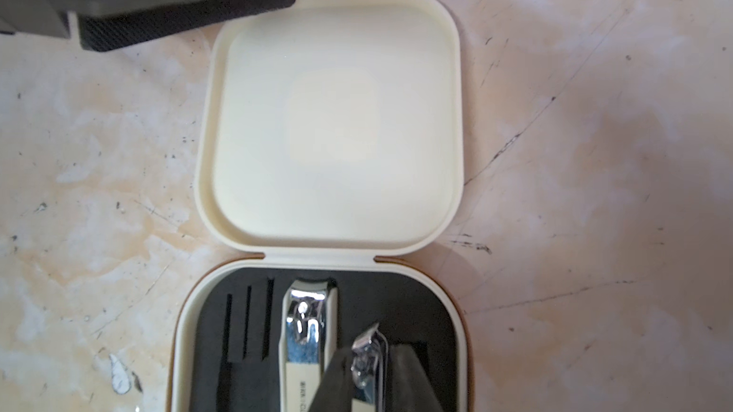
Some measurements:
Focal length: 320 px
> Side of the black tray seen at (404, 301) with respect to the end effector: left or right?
Right.
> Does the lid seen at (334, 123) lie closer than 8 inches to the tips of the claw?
Yes.
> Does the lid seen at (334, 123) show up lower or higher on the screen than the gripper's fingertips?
Higher.
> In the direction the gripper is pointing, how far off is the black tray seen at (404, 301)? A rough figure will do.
3 centimetres.
